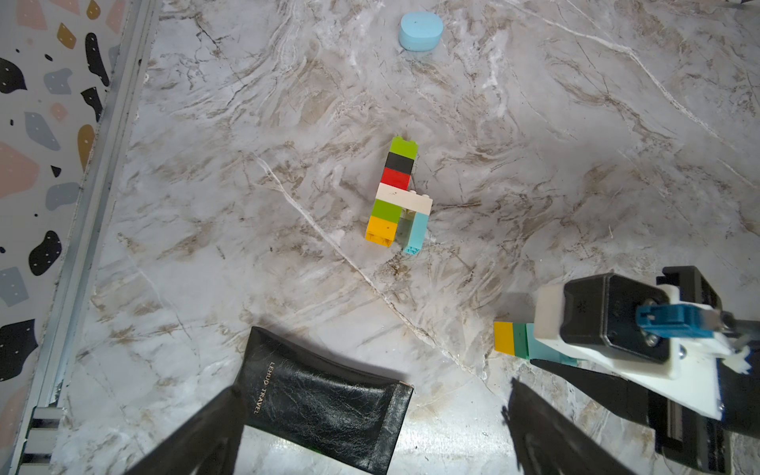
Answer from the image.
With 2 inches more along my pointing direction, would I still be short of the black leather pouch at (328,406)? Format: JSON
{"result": true}
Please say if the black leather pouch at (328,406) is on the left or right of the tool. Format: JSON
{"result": "left"}
